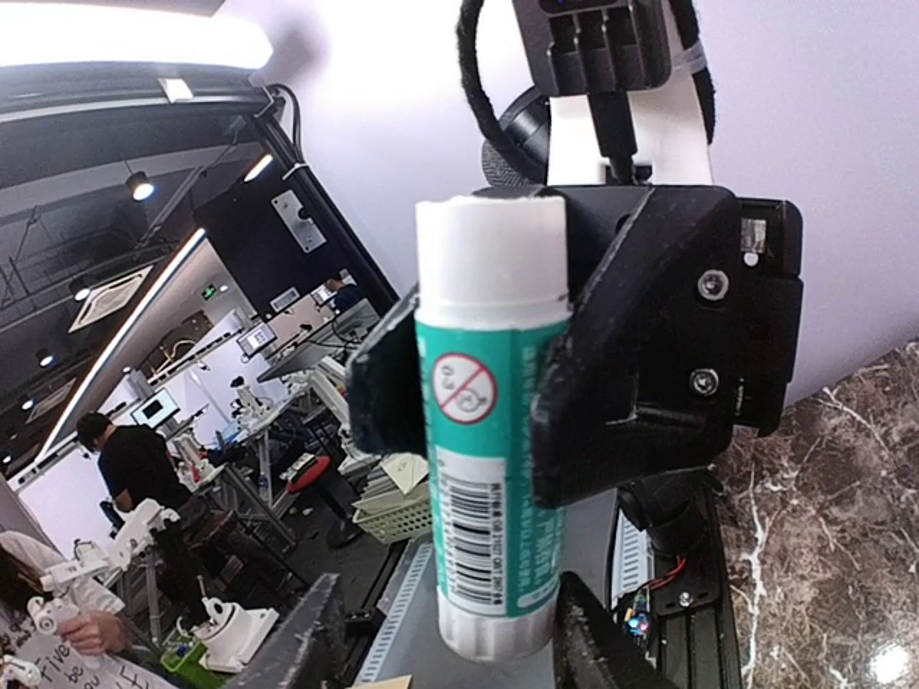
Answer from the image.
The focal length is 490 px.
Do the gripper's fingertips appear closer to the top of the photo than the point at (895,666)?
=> Yes.
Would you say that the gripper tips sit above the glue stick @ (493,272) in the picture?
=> No.
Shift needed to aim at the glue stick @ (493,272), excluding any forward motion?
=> Slide 0.006 meters right and 0.069 meters up.
